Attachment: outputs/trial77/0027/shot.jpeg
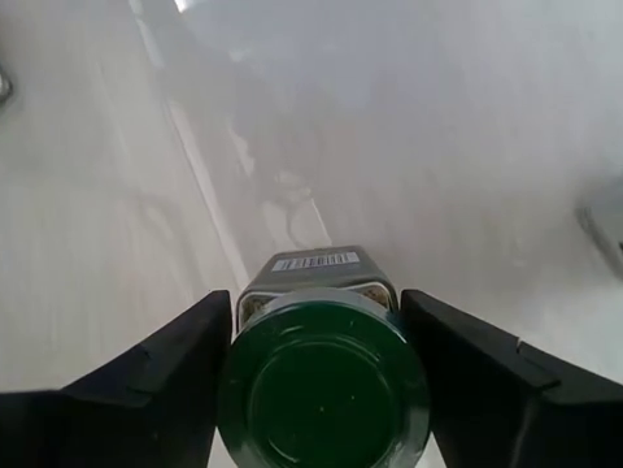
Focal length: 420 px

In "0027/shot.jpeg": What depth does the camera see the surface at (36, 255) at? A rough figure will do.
9 in
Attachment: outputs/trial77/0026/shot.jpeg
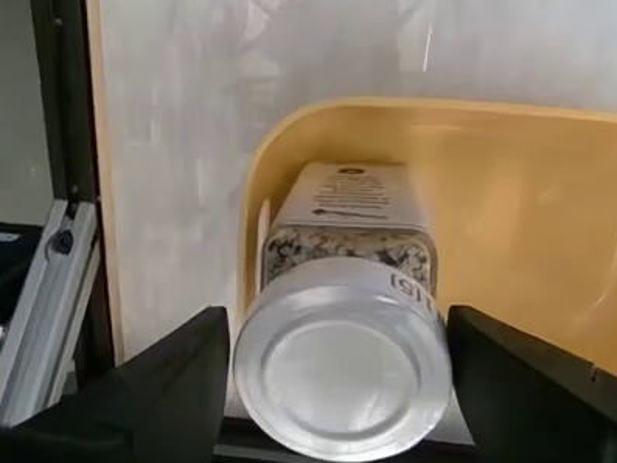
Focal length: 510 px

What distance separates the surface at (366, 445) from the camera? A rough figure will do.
4 in
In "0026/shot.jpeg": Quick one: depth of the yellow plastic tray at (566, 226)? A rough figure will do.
8 in
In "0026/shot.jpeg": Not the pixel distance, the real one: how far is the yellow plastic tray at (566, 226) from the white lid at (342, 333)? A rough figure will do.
5 in
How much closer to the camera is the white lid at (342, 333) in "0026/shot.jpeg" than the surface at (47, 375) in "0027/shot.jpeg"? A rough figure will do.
5 in
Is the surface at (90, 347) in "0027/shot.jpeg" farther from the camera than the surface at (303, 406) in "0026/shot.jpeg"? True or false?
True
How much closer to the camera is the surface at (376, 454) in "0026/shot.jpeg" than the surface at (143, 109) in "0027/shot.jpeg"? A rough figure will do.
5 in
